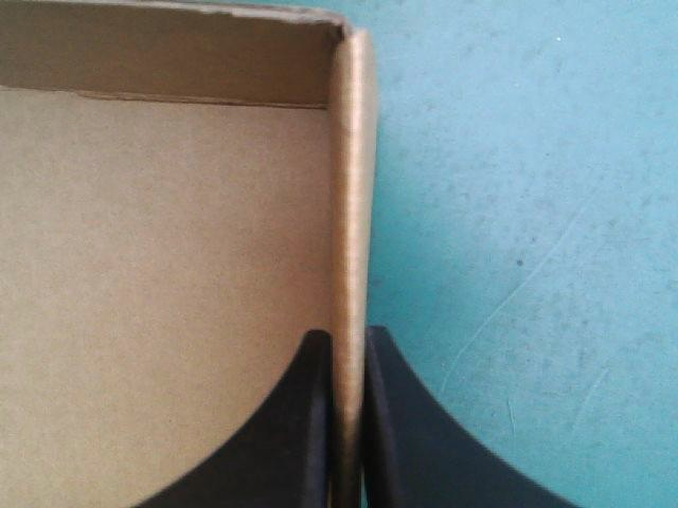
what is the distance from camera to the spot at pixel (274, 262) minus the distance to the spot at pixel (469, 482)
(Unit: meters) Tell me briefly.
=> Looks like 0.122 m.
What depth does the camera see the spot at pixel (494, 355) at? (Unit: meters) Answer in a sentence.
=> It's about 0.192 m away.
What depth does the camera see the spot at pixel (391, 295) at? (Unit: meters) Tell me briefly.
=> Depth: 0.194 m.
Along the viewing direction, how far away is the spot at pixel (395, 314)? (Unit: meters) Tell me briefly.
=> Estimated at 0.194 m.
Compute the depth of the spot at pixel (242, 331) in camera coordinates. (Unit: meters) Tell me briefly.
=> 0.190 m from the camera.
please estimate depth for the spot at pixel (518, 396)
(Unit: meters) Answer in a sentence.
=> I'd estimate 0.192 m.
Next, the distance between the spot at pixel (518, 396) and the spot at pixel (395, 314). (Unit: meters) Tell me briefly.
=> approx 0.053 m
